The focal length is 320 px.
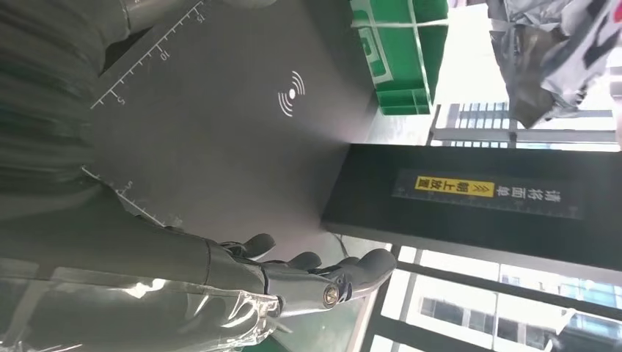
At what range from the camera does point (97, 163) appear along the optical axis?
196mm

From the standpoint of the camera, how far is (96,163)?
0.196 m

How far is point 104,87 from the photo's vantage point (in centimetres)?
19.7
